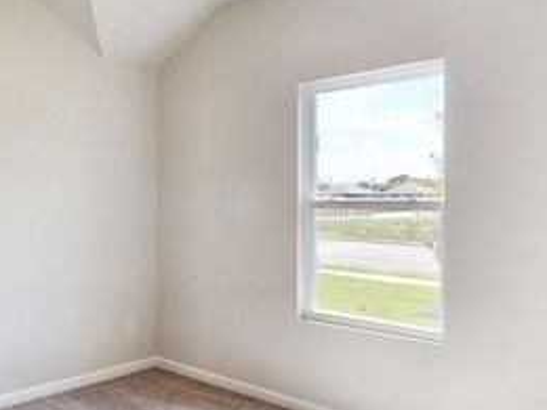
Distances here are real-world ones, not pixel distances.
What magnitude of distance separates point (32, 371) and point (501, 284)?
8.48 ft

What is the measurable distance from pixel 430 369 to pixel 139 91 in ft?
8.28

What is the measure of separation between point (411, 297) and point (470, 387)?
497 millimetres

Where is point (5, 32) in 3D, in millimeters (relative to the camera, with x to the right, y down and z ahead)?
(-1571, -1015, 3213)

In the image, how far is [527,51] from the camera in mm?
2852

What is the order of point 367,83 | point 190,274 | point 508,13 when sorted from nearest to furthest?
point 508,13 → point 367,83 → point 190,274

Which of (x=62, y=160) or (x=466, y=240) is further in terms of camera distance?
(x=62, y=160)

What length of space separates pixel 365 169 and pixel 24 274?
208cm

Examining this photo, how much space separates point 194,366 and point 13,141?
1954 millimetres

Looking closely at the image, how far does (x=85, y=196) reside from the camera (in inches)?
147

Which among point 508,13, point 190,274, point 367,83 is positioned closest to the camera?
point 508,13

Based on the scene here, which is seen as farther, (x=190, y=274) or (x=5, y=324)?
(x=190, y=274)

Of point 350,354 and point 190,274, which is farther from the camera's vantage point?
point 190,274

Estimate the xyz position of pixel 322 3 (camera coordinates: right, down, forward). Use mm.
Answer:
(242, -1127, 3425)

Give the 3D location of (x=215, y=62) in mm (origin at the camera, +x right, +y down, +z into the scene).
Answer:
(-405, -944, 3903)

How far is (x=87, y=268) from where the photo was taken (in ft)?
12.3

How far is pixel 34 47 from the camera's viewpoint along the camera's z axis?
338cm

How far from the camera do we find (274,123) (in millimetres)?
3666

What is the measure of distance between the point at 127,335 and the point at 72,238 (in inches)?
33.3

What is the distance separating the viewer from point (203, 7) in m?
3.82

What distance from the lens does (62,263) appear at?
360 cm

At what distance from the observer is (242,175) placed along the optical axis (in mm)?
3797

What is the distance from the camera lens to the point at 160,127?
421cm
